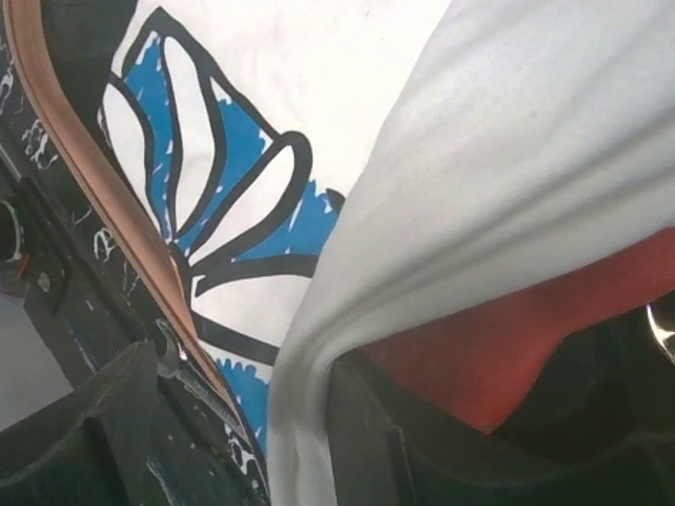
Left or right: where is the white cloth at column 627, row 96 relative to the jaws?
right

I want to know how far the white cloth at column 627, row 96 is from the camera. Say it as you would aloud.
one hundred twenty-six millimetres

